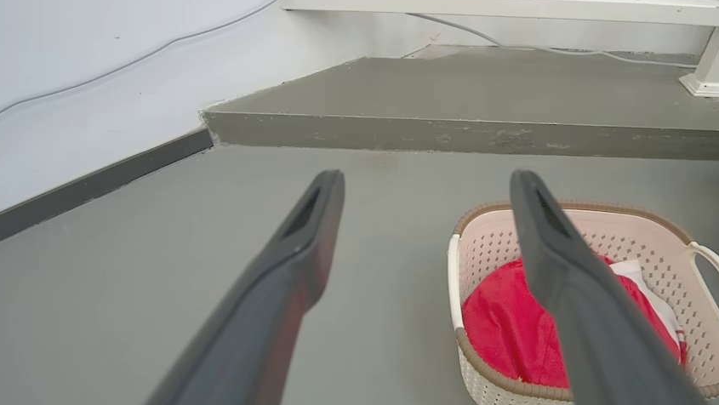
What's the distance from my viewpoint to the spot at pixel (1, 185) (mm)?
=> It's about 687 millimetres away.
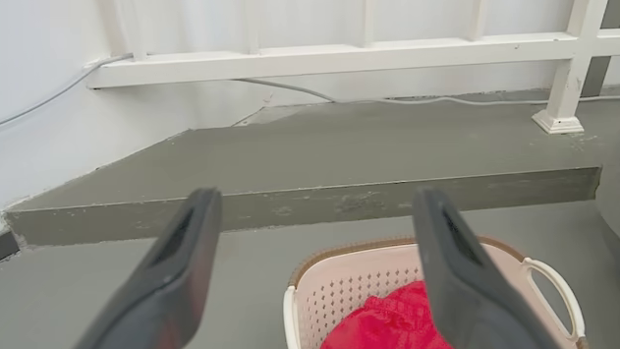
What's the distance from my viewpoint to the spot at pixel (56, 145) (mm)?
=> It's about 792 millimetres away.
